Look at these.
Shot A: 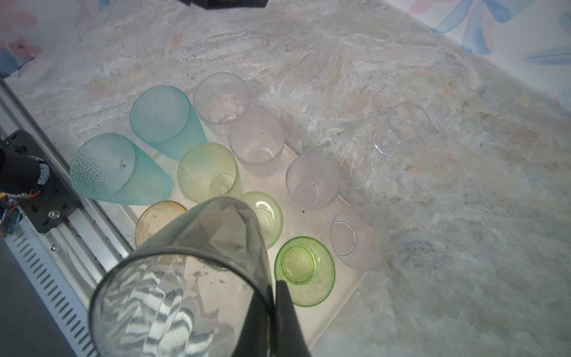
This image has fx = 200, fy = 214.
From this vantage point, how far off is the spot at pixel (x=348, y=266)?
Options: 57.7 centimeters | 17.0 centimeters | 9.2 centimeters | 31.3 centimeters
31.3 centimeters
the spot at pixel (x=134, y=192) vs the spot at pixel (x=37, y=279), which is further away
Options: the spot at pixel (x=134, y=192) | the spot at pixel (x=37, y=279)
the spot at pixel (x=37, y=279)
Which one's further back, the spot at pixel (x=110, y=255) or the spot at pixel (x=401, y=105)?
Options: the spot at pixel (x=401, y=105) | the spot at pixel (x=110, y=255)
the spot at pixel (x=401, y=105)
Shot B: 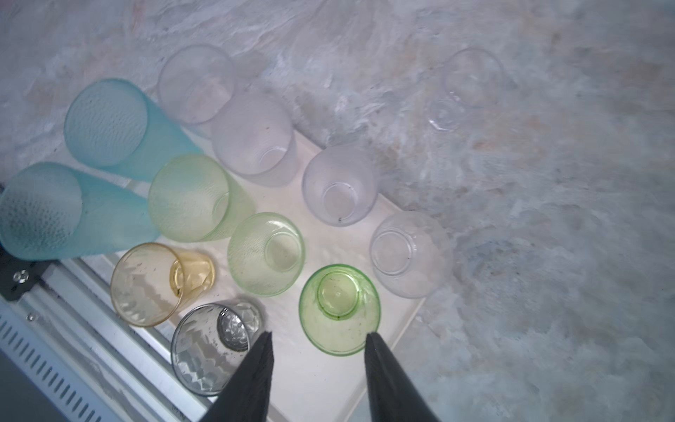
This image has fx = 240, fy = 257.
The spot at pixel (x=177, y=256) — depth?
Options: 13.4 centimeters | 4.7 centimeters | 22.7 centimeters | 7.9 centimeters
22.7 centimeters
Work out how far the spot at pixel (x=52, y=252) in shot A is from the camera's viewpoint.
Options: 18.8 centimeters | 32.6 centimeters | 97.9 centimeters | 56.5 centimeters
32.6 centimeters
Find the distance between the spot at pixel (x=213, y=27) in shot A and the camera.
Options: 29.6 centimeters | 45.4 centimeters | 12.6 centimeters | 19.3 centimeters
45.4 centimeters
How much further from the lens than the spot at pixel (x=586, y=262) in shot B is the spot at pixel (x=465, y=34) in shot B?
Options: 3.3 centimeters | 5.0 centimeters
5.0 centimeters
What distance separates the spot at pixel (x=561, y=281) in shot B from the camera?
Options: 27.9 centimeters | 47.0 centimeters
27.9 centimeters
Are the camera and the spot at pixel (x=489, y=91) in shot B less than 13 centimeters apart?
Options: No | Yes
No
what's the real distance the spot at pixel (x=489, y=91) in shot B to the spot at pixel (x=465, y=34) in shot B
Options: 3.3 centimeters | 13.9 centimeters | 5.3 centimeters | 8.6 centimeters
8.6 centimeters
